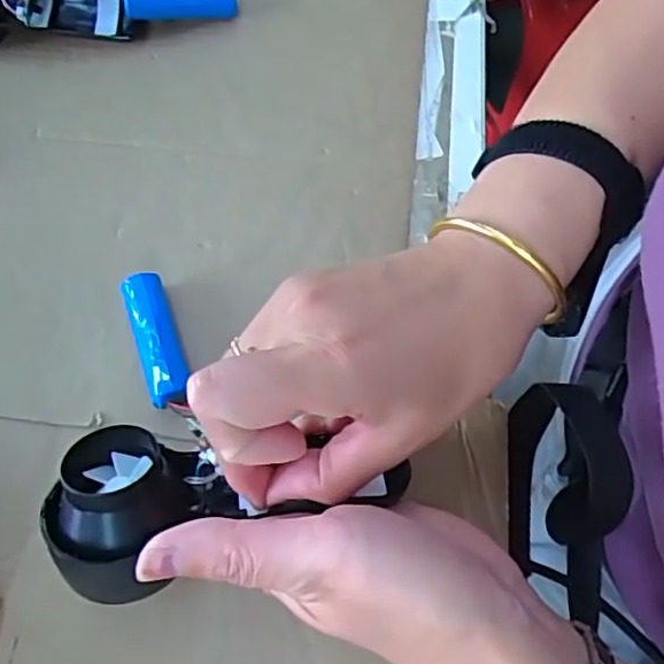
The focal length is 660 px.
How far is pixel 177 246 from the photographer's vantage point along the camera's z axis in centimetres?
38.3

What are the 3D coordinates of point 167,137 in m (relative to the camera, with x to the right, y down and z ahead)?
(-0.104, -0.123, 0.408)

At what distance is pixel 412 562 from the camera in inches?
8.71

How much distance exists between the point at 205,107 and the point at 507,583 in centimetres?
32.4

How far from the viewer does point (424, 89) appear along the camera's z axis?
1.363 feet

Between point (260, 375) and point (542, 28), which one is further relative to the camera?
point (542, 28)

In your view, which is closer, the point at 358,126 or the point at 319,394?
the point at 319,394

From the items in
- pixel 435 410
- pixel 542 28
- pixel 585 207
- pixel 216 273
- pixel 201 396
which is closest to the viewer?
pixel 201 396

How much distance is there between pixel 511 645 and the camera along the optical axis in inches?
8.67

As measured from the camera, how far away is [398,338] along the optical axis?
219mm

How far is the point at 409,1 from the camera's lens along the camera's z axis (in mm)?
455

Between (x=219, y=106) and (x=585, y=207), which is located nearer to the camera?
(x=585, y=207)

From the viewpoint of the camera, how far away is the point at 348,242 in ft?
1.26

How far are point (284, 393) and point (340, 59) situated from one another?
294 mm

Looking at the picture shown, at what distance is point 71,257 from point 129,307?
0.06 m

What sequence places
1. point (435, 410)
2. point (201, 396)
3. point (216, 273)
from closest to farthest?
point (201, 396), point (435, 410), point (216, 273)

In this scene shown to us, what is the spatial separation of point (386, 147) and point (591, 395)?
18.9cm

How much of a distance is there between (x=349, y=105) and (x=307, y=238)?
0.317 feet

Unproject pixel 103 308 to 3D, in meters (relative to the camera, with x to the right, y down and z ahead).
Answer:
(-0.128, -0.014, 0.371)

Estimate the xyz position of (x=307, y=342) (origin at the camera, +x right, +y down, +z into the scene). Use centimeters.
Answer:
(-0.8, 0.3, 21.4)

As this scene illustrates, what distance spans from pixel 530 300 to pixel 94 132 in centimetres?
30.1

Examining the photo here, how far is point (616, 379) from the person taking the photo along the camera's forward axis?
323 millimetres

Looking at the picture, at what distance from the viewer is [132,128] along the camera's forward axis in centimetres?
41.2
